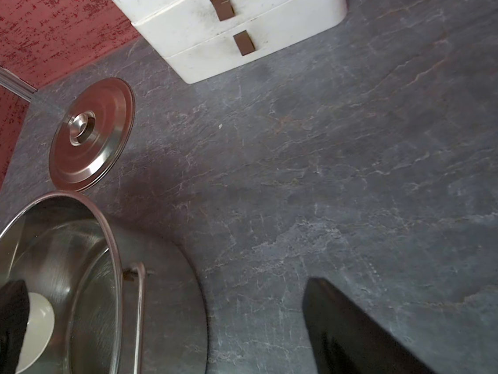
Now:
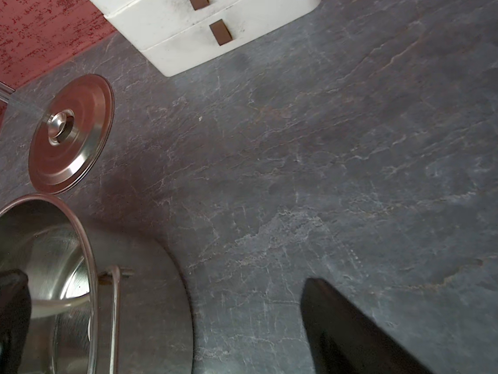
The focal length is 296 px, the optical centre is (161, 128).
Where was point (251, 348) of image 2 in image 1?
[265, 354]
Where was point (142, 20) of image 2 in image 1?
[168, 29]
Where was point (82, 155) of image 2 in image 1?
[102, 156]
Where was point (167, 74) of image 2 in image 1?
[188, 81]
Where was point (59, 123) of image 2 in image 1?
[80, 124]
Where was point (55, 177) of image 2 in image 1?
[74, 176]
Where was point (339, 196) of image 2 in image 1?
[359, 209]
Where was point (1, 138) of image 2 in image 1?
[22, 135]
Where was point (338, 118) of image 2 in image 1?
[360, 132]
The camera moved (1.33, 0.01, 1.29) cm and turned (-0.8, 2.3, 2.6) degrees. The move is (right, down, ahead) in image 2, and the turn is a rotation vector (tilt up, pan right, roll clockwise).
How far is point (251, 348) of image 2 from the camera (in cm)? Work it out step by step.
Match in image 1: (265, 354)
Lens distortion: small, but non-square pixels can throw off triangulation
Estimated depth ≈ 30.3 cm
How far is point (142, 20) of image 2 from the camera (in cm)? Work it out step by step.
Match in image 1: (168, 29)
Lens distortion: small, but non-square pixels can throw off triangulation
Estimated depth ≈ 42.4 cm
